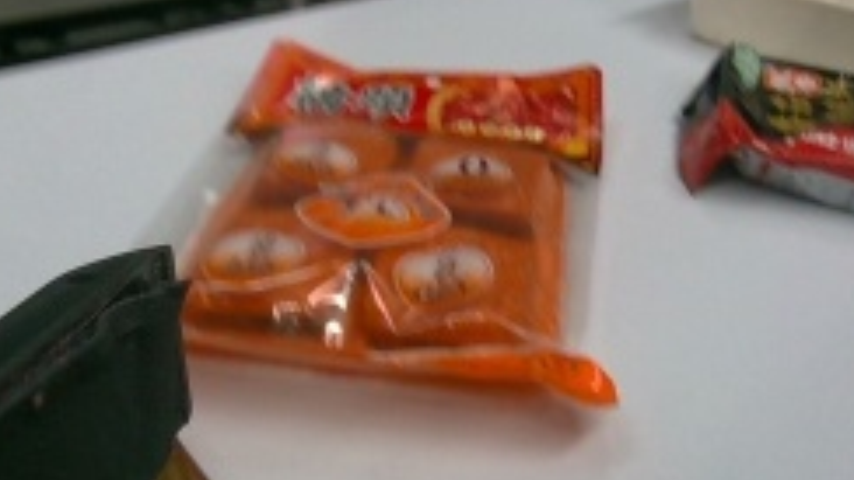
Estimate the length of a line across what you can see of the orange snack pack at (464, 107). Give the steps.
Actual span ≈ 18.7 cm
Endpoints: (249, 88), (601, 120)
Apparent span = √((601 - 249)² + (120 - 88)²) = 353 px
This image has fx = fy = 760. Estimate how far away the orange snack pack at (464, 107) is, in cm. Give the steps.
Depth = focal length × actual span / apparent span = 760 × 18.7 / 353 = 40.3 cm
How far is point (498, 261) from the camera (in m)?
0.280
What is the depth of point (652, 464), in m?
0.232
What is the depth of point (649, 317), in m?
0.290
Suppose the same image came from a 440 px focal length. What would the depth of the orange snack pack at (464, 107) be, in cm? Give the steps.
Depth = focal length × actual span / apparent span = 440 × 18.7 / 353 = 23.3 cm
